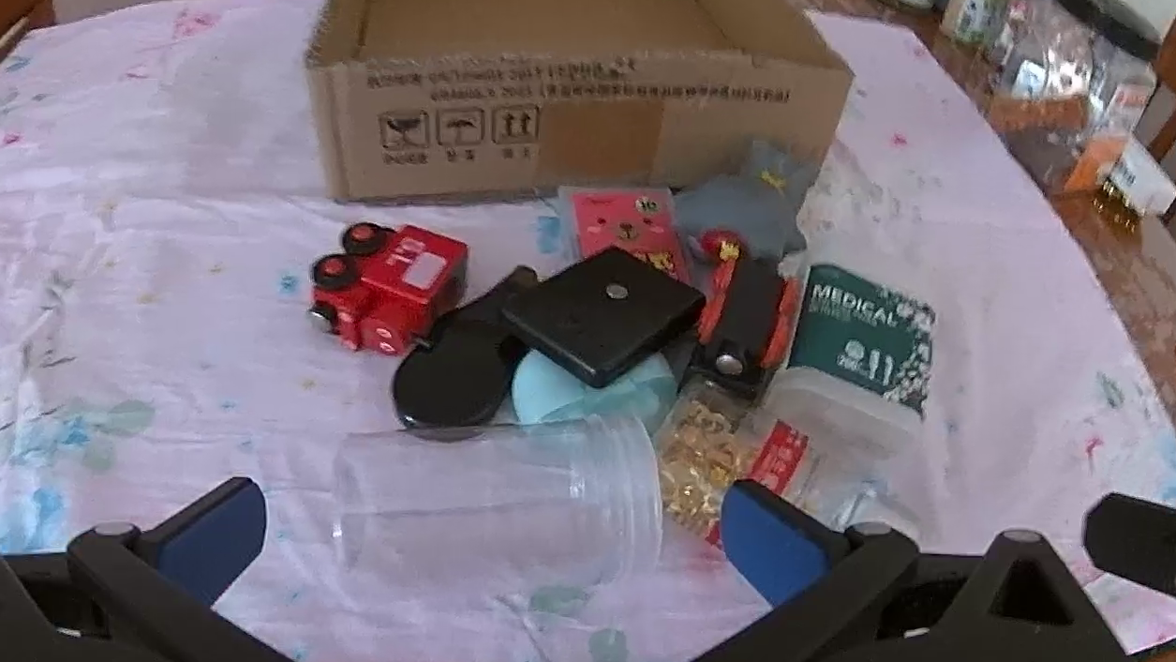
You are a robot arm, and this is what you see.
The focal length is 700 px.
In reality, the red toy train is 0.058 m wide.
